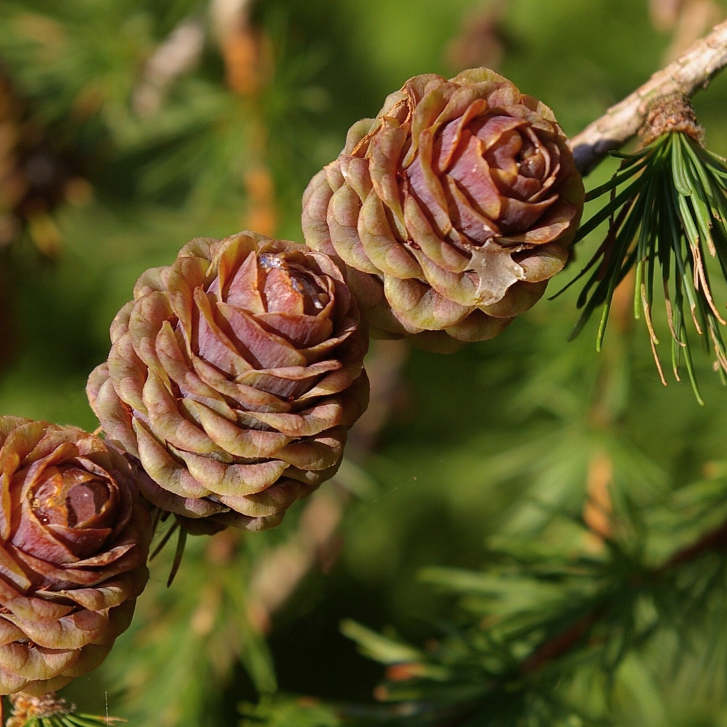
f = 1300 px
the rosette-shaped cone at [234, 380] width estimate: 2.3 cm
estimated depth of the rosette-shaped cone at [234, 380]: 11.7 cm
